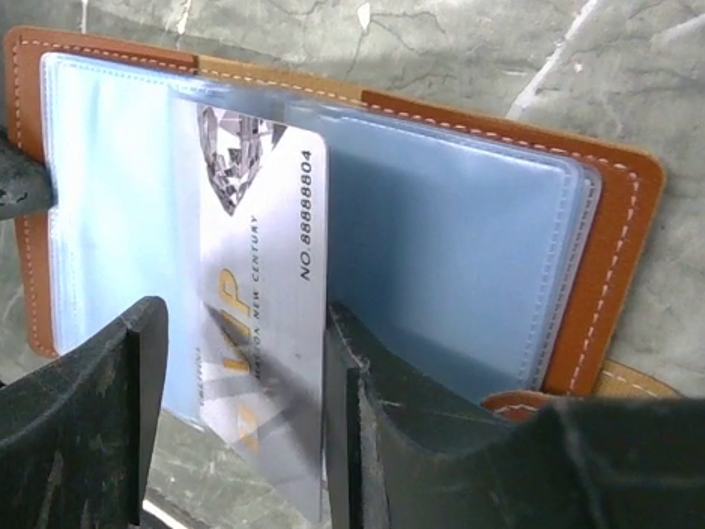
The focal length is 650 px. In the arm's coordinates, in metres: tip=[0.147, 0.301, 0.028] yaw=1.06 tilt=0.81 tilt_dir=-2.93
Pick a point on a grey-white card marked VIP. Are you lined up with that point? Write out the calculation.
Grey-white card marked VIP: at (265, 256)
Going straight down, the gripper lands at: (243, 316)
Offset right in the image ≈ 0.008 m
Offset up in the image ≈ 0.017 m
Image right, in the arm's axes = (cos(yaw), sin(yaw)) = (cos(1.06), sin(1.06)) = (0.489, 0.872)
Image up, in the arm's axes = (-sin(yaw), cos(yaw)) = (-0.872, 0.489)
Move = offset right × image right + offset up × image up = 0.008 × (0.489, 0.872) + 0.017 × (-0.872, 0.489) = (-0.011, 0.015) m
Target = tip + move = (0.147, 0.301) + (-0.011, 0.015) = (0.136, 0.316) m
Length of the move = √((-0.011)² + 0.015²) = 0.019 m
Lined up (within 0.02 m)? 0.019 < 0.02, so yes
